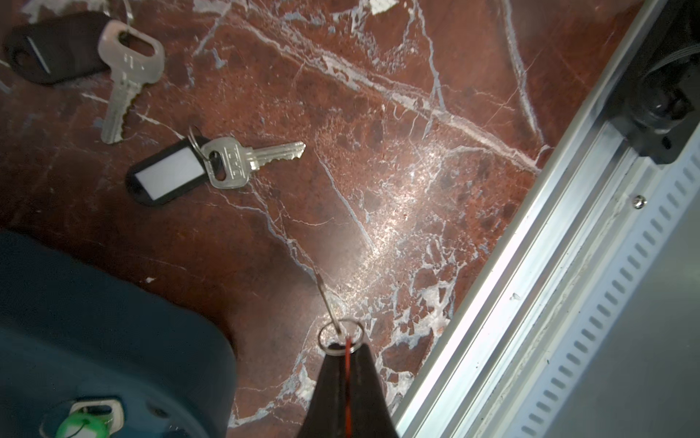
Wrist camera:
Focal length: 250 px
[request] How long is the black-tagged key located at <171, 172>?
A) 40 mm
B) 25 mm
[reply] A
